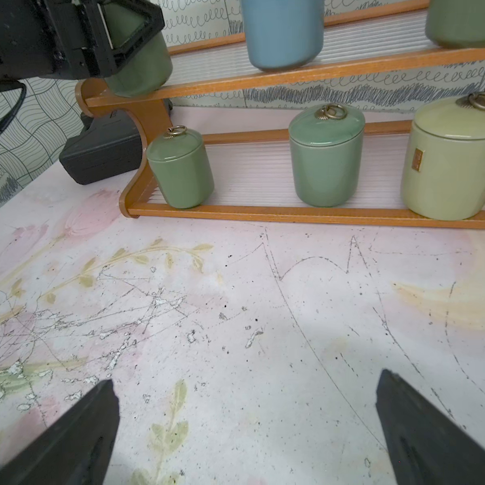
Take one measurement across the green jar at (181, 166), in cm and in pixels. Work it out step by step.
Actual size ~ 7.0 cm
Opposite edges: (154, 175), (207, 159)
Size in the image = sqrt((207 - 154)**2 + (175 - 159)**2) = 55 px
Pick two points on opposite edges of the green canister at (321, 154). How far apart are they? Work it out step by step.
Actual size ~ 7.5 cm
Opposite edges: (290, 151), (360, 159)
Size in the image = sqrt((360 - 290)**2 + (159 - 151)**2) = 70 px
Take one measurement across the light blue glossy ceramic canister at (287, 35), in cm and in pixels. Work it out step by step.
Actual size ~ 7.1 cm
Opposite edges: (245, 35), (323, 35)
Size in the image = 323 - 245 = 78 px
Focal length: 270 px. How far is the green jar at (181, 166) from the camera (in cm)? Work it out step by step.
Distance = focal length * actual size / size in the image = 270 * 7.0 / 55 = 34.4 cm
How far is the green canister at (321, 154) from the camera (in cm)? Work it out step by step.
Distance = focal length * actual size / size in the image = 270 * 7.5 / 70 = 28.9 cm
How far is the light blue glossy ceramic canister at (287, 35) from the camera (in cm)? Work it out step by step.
Distance = focal length * actual size / size in the image = 270 * 7.1 / 78 = 24.6 cm
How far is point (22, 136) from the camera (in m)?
0.595
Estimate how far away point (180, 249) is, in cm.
36.7
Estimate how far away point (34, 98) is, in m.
0.601
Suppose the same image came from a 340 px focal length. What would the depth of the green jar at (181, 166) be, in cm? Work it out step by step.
Distance = focal length * actual size / size in the image = 340 * 7.0 / 55 = 43.3 cm
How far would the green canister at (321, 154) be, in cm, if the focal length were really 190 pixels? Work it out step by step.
Distance = focal length * actual size / size in the image = 190 * 7.5 / 70 = 20.4 cm
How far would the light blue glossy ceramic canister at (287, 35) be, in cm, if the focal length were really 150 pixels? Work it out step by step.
Distance = focal length * actual size / size in the image = 150 * 7.1 / 78 = 13.7 cm
